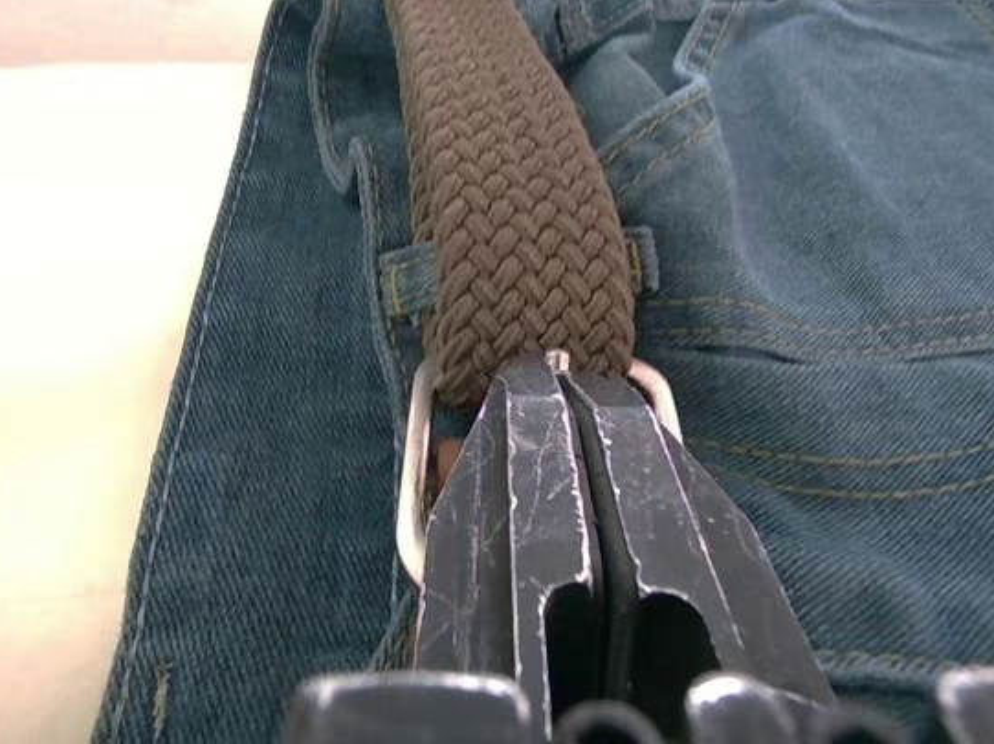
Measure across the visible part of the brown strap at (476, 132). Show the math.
True span ≈ 2.8 cm
Edge pixels: (410, 141), (579, 120)
Span in the image = √((579 - 410)² + (141 - 120)²) = 170 px
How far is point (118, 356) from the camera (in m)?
0.127
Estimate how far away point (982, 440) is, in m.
0.124
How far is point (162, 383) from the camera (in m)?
0.124
